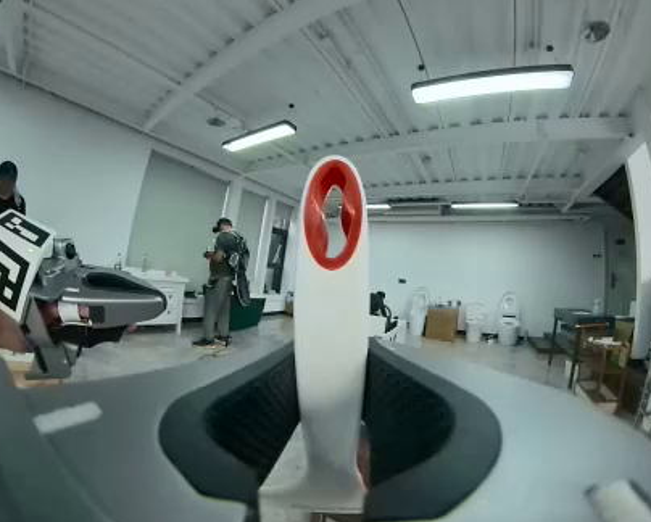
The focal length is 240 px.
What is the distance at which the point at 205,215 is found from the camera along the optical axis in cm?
412.0

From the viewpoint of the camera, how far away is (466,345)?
4.28m

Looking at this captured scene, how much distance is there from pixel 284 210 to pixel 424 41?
5.00m

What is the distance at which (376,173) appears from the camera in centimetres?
407.8

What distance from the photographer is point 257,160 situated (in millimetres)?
4132

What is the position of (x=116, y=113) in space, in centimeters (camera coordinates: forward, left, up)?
(234.6, 287.9, 187.5)

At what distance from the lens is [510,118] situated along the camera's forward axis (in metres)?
1.95

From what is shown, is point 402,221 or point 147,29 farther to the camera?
point 402,221

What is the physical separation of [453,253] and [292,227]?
12.926 feet

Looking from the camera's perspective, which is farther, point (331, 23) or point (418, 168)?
point (418, 168)

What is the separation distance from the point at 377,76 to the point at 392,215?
13.724ft

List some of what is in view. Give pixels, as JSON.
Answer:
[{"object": "squeegee", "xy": [332, 305]}]

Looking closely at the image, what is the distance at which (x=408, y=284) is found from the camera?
18.885ft

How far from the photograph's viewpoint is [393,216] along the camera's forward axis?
5.71m

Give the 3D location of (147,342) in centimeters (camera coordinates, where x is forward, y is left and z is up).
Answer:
(270.5, 223.6, -109.0)

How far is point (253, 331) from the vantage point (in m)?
4.22

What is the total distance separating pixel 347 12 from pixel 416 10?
48.6cm

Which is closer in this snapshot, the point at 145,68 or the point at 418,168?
the point at 145,68
